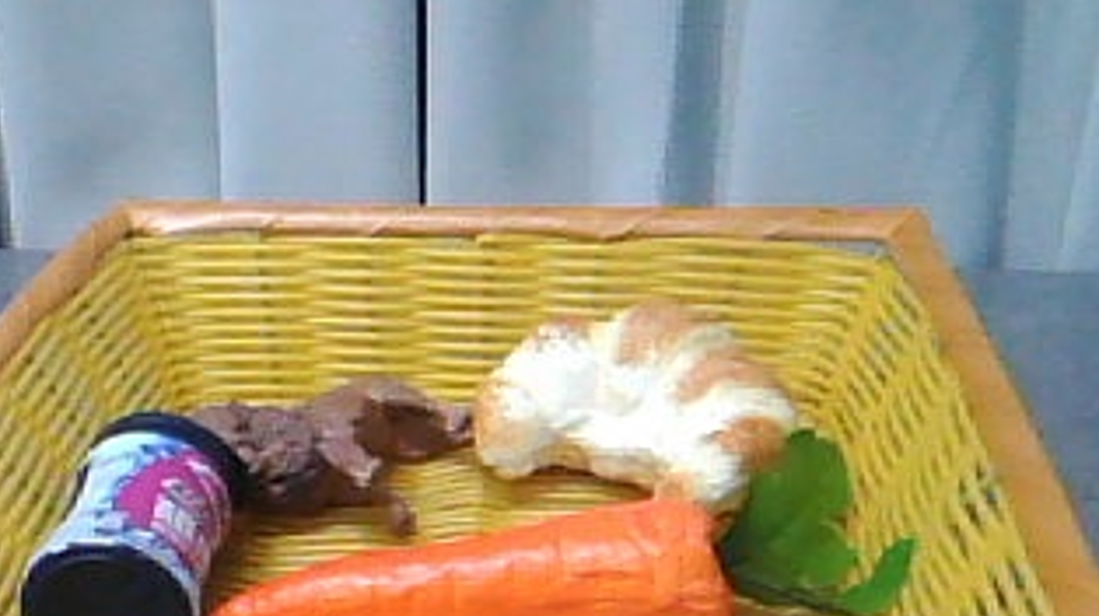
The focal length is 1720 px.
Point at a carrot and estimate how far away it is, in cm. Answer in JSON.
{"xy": [614, 572], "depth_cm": 45.1}
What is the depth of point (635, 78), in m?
0.694
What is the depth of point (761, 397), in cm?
49.9
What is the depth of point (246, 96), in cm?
72.1
